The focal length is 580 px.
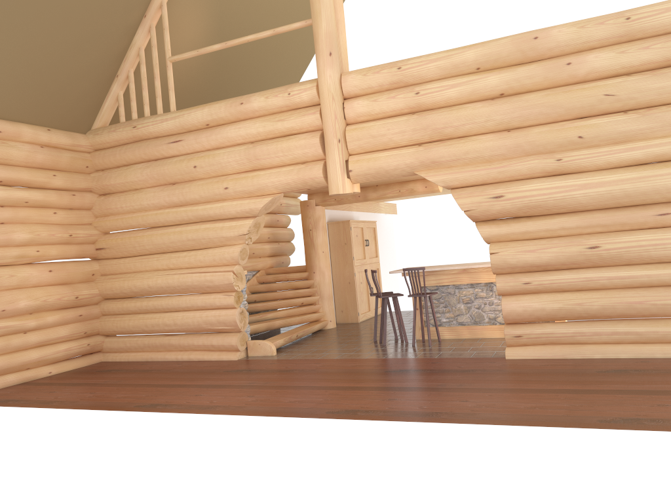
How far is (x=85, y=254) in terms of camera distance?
11.1 metres

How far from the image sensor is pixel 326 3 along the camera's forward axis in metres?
9.04

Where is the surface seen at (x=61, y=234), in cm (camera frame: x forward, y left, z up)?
(1047, 493, 30)

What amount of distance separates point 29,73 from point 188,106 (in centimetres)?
397

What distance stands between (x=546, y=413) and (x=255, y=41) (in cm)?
1107

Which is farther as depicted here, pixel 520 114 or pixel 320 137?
pixel 320 137

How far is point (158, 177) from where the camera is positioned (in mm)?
10558

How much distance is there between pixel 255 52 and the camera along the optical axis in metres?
13.8

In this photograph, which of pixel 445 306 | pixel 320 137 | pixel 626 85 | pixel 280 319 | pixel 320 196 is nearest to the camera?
pixel 626 85

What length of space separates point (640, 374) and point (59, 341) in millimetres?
9234

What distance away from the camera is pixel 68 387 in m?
8.89

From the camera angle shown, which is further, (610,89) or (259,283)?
(259,283)

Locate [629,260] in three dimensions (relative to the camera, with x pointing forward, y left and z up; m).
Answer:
(7.54, -3.81, -0.12)

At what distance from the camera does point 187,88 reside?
12722 mm

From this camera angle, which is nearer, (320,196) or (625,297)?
(625,297)

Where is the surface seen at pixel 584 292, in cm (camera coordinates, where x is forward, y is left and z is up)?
(779, -334, -55)

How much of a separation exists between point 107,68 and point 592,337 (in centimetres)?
937

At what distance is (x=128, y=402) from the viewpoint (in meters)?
7.52

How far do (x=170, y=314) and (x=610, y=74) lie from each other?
316 inches

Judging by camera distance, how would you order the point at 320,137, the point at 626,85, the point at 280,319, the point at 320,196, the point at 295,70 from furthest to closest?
1. the point at 295,70
2. the point at 320,196
3. the point at 280,319
4. the point at 320,137
5. the point at 626,85

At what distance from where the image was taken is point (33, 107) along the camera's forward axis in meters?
10.00

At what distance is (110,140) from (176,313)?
3552 millimetres

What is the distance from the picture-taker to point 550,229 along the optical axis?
7.96 meters
